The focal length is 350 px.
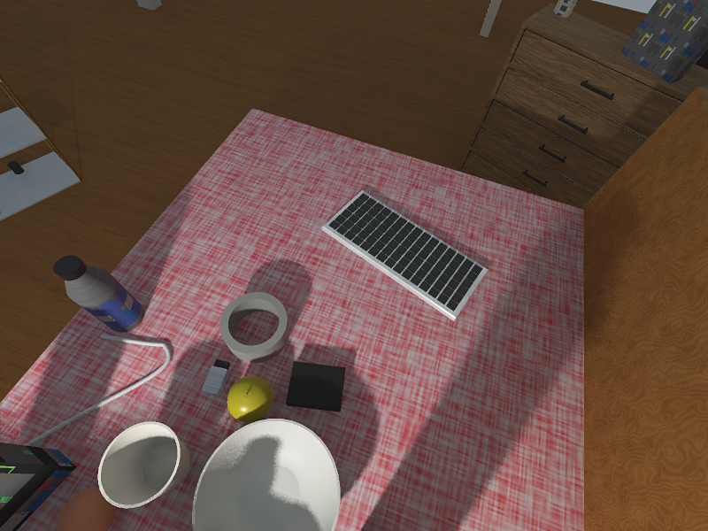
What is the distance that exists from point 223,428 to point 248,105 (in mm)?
1996

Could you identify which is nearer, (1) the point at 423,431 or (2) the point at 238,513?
(2) the point at 238,513

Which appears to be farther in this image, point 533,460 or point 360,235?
point 360,235

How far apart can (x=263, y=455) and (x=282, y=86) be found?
2212mm

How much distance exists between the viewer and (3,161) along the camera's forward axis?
1698 mm

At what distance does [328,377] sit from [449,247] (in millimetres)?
339

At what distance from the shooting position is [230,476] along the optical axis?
459 mm

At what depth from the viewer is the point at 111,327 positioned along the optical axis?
0.547 meters

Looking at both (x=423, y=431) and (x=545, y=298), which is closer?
(x=423, y=431)

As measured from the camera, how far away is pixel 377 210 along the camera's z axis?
0.719m

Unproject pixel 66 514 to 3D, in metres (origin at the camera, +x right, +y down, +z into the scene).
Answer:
(-0.322, 0.279, 0.397)

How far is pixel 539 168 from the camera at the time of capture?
5.256 feet

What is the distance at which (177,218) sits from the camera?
68.6 cm

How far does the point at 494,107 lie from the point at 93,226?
1.841m

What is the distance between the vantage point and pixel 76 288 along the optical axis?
0.455 meters

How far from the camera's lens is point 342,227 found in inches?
27.04

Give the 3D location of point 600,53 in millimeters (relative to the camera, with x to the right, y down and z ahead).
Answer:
(857, -737, 1232)
